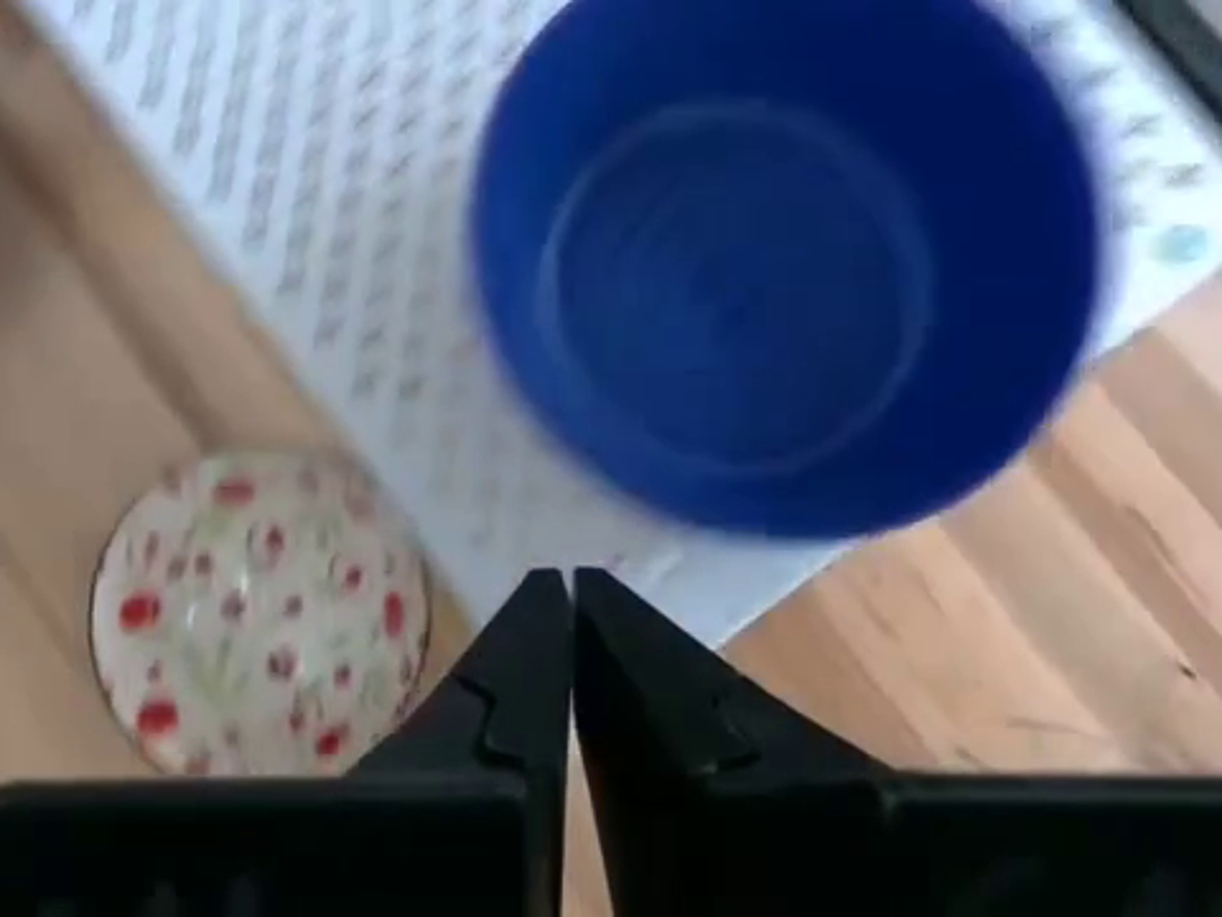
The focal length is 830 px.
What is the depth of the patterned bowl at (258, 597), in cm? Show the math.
Real span ~ 14.1 cm
Opposite edges: (92, 615), (428, 615)
Span in pixels = 428 - 92 = 336 px
Depth = focal length * real span / span in pixels = 830 * 14.1 / 336 = 34.8 cm
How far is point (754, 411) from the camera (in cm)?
19.0
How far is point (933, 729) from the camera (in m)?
0.32
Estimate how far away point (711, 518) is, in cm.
15.4
